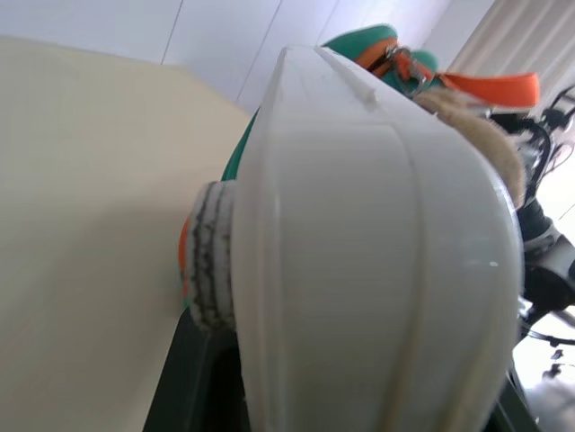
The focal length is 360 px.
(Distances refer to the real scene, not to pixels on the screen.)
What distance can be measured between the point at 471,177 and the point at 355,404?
0.051 meters

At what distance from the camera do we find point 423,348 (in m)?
0.066

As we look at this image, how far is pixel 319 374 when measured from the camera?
66mm

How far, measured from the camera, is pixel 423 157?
0.072 meters

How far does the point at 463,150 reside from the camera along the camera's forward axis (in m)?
0.075

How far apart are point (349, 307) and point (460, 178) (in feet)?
0.112

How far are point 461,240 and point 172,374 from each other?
62 mm

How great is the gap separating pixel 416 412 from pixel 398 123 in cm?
6.1

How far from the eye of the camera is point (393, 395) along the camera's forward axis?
0.067 metres

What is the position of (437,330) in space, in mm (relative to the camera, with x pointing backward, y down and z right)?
(-65, 21, 28)

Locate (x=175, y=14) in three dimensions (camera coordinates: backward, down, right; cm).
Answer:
(-74.5, -43.1, -23.8)

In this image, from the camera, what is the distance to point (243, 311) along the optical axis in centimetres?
6.4

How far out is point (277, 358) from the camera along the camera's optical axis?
0.212ft

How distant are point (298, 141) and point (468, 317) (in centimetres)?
4.7

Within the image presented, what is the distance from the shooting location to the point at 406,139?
7.5 centimetres

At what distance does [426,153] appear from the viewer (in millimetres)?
73

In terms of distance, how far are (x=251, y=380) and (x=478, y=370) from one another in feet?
0.141

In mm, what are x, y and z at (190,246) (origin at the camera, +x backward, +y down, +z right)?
(-66, 5, -18)
